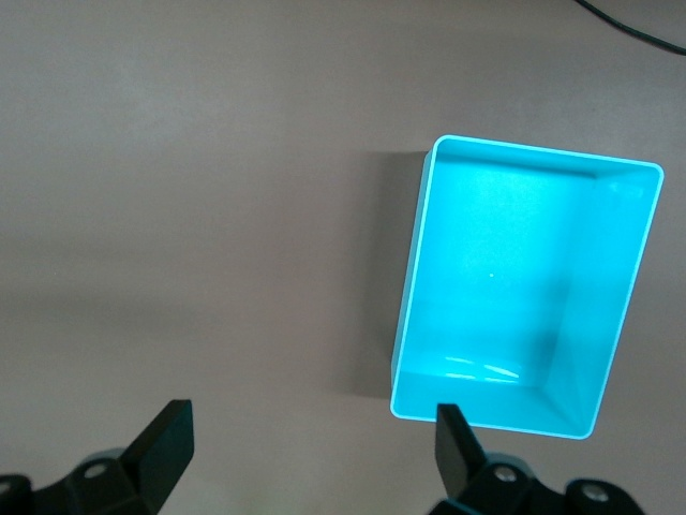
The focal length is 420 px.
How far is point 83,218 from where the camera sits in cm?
53.8

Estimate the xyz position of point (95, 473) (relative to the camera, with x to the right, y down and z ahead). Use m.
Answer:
(-0.063, 0.054, 0.104)

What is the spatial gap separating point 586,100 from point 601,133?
46mm

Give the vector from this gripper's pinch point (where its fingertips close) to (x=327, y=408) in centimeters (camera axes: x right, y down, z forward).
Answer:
(-1.5, 15.3, 42.7)

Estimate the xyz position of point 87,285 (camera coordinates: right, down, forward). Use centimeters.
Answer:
(-35.0, 3.6, 55.7)

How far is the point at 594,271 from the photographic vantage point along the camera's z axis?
502 millimetres

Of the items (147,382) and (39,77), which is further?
(147,382)

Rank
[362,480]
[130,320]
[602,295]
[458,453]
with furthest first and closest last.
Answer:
1. [362,480]
2. [130,320]
3. [602,295]
4. [458,453]

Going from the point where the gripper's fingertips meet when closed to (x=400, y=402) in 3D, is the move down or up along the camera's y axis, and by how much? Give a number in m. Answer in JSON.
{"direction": "down", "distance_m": 0.112}

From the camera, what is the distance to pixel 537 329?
55.8 centimetres

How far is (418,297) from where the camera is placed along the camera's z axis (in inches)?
21.70

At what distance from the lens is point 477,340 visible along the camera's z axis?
1.850 ft

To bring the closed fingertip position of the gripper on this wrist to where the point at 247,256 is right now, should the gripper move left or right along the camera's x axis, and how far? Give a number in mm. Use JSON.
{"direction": "left", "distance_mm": 119}

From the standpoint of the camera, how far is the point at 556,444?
0.599m

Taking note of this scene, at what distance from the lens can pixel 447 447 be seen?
0.425 feet

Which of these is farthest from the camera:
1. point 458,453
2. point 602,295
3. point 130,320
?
point 130,320

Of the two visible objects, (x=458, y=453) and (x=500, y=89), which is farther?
(x=500, y=89)

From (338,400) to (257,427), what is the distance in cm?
12.5

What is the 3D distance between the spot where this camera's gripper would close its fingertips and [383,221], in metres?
0.392

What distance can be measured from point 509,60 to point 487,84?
1.46 inches

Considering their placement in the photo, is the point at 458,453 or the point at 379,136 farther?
the point at 379,136

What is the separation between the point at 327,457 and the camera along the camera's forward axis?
60.8 centimetres

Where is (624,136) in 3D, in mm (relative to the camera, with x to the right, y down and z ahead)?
(347, -152, 512)

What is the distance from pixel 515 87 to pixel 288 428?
0.547m

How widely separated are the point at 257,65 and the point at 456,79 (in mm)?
241

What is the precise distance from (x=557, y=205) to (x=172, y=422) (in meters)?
0.523

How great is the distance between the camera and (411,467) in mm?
610
